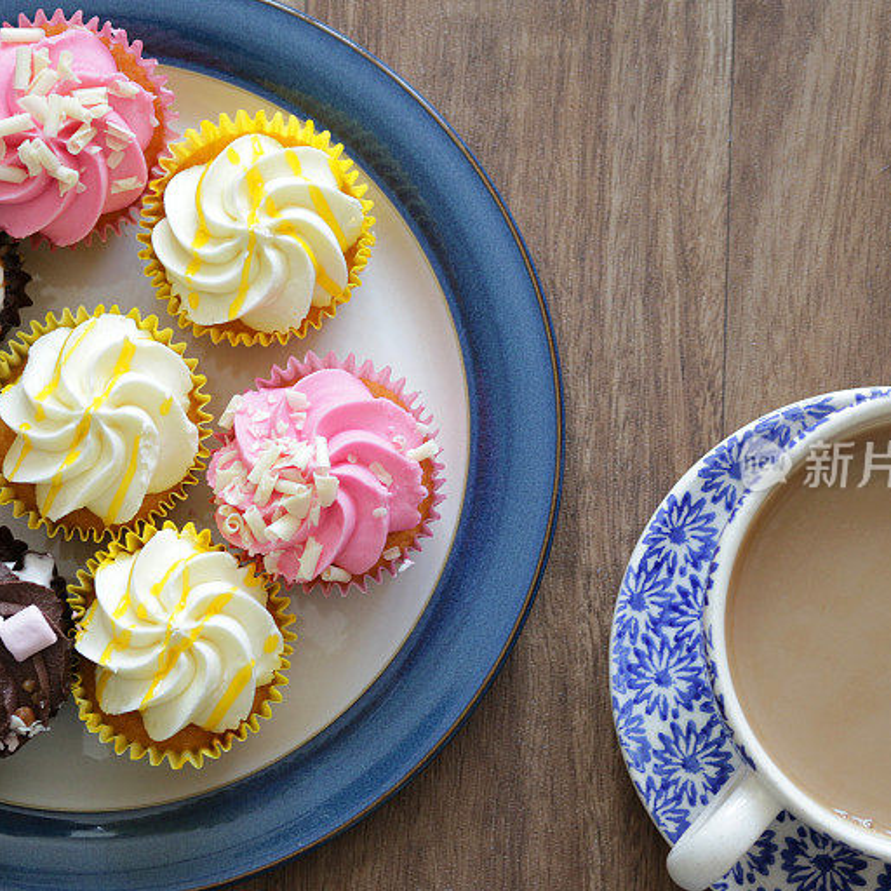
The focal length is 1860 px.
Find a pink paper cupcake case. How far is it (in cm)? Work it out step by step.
Location: (420, 418)
Endpoints: (345, 357), (390, 575)
Size in the image = √((390 − 345)² + (575 − 357)²) = 223 px
Real size ≈ 6.3 cm
Depth = focal length × real size ÷ size in the image = 1860 × 6.3 ÷ 223 = 52.5 cm
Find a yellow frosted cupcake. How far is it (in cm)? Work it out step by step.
Location: (176, 646)
Endpoints: (164, 524), (192, 764)
Size in the image = √((192 − 164)² + (764 − 524)²) = 242 px
Real size ≈ 6.6 cm
Depth = focal length × real size ÷ size in the image = 1860 × 6.6 ÷ 242 = 50.7 cm
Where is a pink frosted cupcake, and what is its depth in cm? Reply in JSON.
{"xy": [53, 126], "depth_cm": 51.4}
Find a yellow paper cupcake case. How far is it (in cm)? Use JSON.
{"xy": [16, 366], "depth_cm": 52.8}
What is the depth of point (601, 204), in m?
0.542
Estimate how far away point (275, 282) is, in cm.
51.7
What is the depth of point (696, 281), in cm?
54.3
